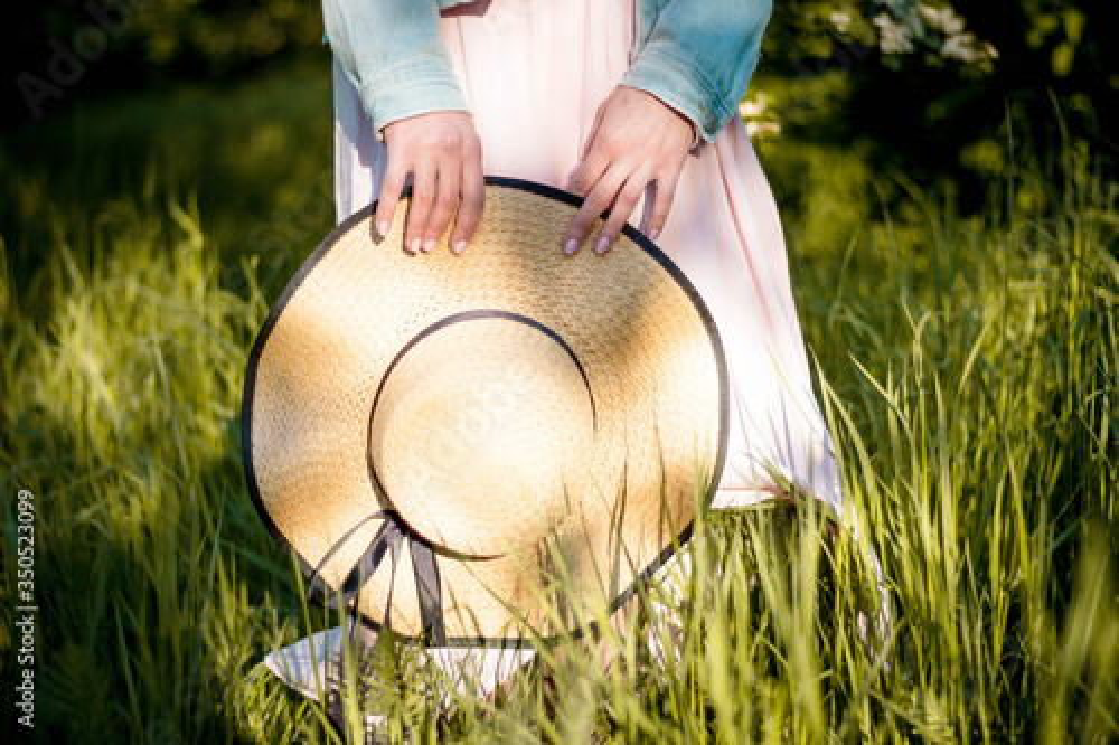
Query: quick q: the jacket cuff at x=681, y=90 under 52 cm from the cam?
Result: no
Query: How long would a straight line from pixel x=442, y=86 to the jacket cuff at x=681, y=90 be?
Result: They're about 20.3 cm apart.
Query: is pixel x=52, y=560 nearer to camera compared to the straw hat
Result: no
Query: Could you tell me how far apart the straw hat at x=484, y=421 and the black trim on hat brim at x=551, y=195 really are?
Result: The distance is about 20.7 cm.
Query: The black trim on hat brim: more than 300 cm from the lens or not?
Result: no
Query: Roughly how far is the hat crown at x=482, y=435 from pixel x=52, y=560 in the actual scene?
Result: About 64.4 cm apart.
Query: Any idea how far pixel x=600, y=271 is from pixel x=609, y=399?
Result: It comes to 11.2 cm.
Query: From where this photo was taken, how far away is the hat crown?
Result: Estimated at 115.1 cm.
